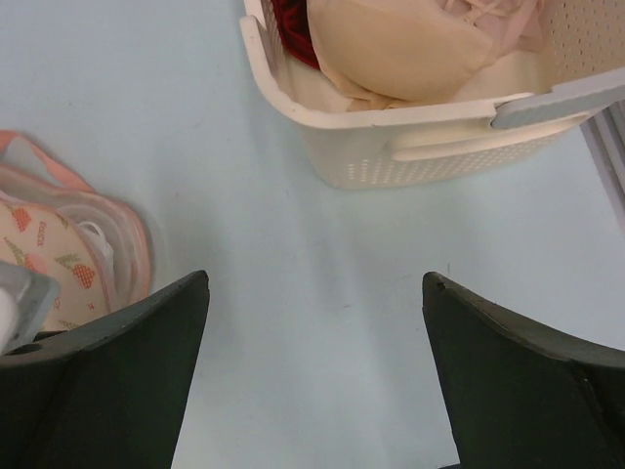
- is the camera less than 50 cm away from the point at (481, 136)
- Yes.
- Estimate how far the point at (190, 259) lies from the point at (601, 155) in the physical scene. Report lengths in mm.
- 421 mm.
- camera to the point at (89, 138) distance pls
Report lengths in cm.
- 42.6 cm.
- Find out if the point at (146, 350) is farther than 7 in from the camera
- No.
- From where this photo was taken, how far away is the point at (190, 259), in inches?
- 15.5 in.
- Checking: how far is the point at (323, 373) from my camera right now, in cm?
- 36.6 cm.
